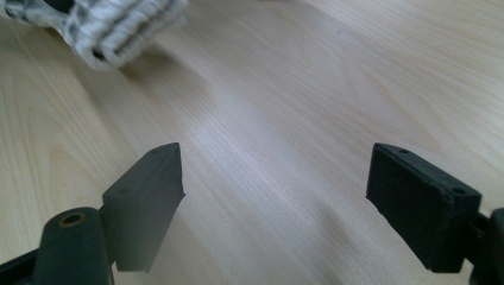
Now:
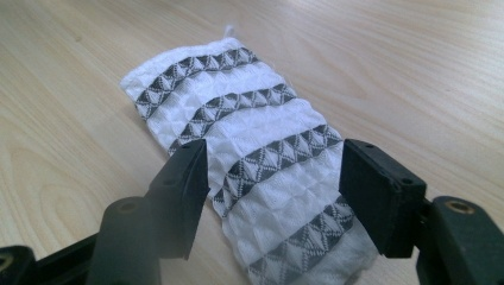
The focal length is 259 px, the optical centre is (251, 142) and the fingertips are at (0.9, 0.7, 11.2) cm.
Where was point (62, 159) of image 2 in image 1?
[100, 171]
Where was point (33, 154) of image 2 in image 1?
[72, 160]
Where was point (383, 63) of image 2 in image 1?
[458, 112]
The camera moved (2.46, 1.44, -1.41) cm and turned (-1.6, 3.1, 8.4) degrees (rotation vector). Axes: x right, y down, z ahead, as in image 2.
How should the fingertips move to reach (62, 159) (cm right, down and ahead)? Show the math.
Same point in image 1: (100, 171)
Lens distortion: small
Corrected for the turn = (100, 171) rotated by (1.6, -3.1, -8.4) degrees = (87, 188)
Shift in y = 188 − 159 = 29 px
Pixels from centre = 188 − 142 = 46 px
Depth = (focal length × move down − pixels from centre × move ahead) / shift = (259 × 1.44 − 46 × (-1.41)) / 29 = (372.96 − (-64.86)) / 29 = 437.82 / 29 = 15.1 cm
Right of the camera = (x − centre x) × depth / focal length = (62 − 251) × 15.1 / 259 = -11.0 cm
Down from the camera = (y − centre y) × depth / focal length = (159 − 142) × 15.1 / 259 = 1.0 cm
From the fingertips = (right, down, depth) − fingertips = (-11.0, 1.0, 15.1) − (0.9, 0.7, 11.2) = (-11.9, 0.3, 3.9) cm
If I closed now, would that point be between the fingertips? no
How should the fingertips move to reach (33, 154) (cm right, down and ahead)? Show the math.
Same point in image 1: (72, 160)
Lens distortion: small
Corrected for the turn = (72, 160) rotated by (1.6, -3.1, -8.4) degrees = (55, 181)
Shift in y = 181 − 154 = 27 px
Pixels from centre = 181 − 142 = 39 px
Depth = (focal length × move down − pixels from centre × move ahead) / shift = (259 × 1.44 − 39 × (-1.41)) / 27 = (372.96 − (-54.99)) / 27 = 427.95 / 27 = 15.8 cm
Right of the camera = (x − centre x) × depth / focal length = (33 − 251) × 15.8 / 259 = -13.3 cm
Down from the camera = (y − centre y) × depth / focal length = (154 − 142) × 15.8 / 259 = 0.7 cm
From the fingertips = (right, down, depth) − fingertips = (-13.3, 0.7, 15.8) − (0.9, 0.7, 11.2) = (-14.2, 0.0, 4.6) cm
If I closed now, would that point be between the fingertips? no
